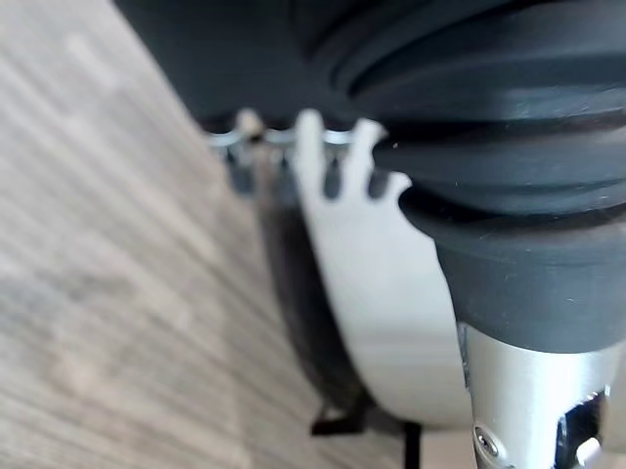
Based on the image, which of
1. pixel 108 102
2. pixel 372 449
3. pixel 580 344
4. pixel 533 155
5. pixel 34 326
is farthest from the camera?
pixel 372 449

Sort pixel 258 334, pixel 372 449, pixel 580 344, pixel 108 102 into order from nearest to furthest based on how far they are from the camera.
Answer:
pixel 580 344, pixel 108 102, pixel 258 334, pixel 372 449

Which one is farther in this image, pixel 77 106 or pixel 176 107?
pixel 176 107

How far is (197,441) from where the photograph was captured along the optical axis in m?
0.396

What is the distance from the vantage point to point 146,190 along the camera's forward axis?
15.73 inches

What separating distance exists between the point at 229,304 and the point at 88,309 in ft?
0.598

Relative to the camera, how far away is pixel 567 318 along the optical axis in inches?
3.00

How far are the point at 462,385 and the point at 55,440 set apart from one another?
0.423m

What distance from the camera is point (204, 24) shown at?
0.069 metres

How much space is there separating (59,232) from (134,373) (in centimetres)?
17.4

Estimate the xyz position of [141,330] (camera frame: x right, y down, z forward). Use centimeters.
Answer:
(-21.3, 9.4, 36.5)

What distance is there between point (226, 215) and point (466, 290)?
45.8 centimetres

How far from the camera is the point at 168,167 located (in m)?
0.431

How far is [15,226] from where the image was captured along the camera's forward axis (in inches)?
11.35

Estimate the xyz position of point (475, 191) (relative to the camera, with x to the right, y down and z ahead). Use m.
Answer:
(0.033, -0.013, 0.066)

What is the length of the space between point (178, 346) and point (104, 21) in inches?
16.79

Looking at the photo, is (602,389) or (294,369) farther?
(294,369)

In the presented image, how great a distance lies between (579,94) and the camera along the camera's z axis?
4.7cm

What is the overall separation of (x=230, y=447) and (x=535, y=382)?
0.455 meters

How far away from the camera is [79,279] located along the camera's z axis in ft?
1.062

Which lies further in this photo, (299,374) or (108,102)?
(299,374)

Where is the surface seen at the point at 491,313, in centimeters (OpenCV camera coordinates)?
(4.8, 1.7, 8.7)

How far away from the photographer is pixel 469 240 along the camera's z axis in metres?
0.072
